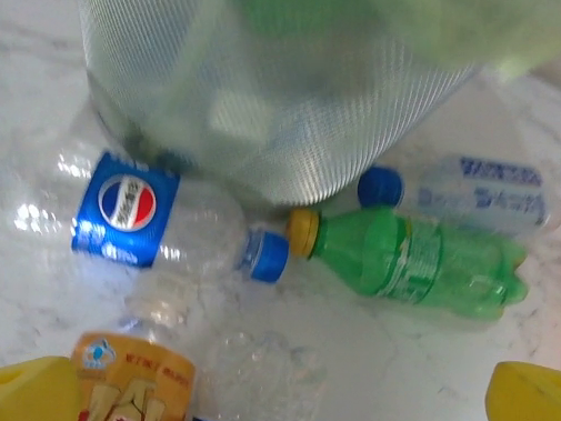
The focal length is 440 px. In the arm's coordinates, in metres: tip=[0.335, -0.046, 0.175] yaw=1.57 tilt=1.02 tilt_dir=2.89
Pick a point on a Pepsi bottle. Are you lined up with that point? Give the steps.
Pepsi bottle: at (116, 209)
Where the gripper would land, going straight down: (188, 418)
Gap right in the image ≈ -0.045 m
Gap up in the image ≈ 0.092 m
Image right, in the arm's axes = (cos(yaw), sin(yaw)) = (cos(1.57), sin(1.57)) = (0.001, 1.000)
Image up, in the arm's axes = (-sin(yaw), cos(yaw)) = (-1.000, 0.001)
Move = gap right × image right + gap up × image up = -0.045 × (0.001, 1.000) + 0.092 × (-1.000, 0.001) = (-0.092, -0.045) m
Goal = tip + move = (0.335, -0.046) + (-0.092, -0.045) = (0.243, -0.091) m
Distance to move = √((-0.092)² + (-0.045)²) = 0.102 m
Lined up (within 0.02 m)? 0.102 ≥ 0.02, so no
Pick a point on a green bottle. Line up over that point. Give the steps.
Green bottle: at (427, 262)
Where the gripper would land, going straight down: (188, 418)
Gap right in the image ≈ 0.134 m
Gap up in the image ≈ 0.092 m
Image right, in the arm's axes = (cos(yaw), sin(yaw)) = (cos(1.57), sin(1.57)) = (0.001, 1.000)
Image up, in the arm's axes = (-sin(yaw), cos(yaw)) = (-1.000, 0.001)
Move = gap right × image right + gap up × image up = 0.134 × (0.001, 1.000) + 0.092 × (-1.000, 0.001) = (-0.092, 0.134) m
Goal = tip + move = (0.335, -0.046) + (-0.092, 0.134) = (0.243, 0.088) m
Distance to move = √((-0.092)² + 0.134²) = 0.163 m
Already lined up (within 0.02 m)? 0.163 ≥ 0.02, so no
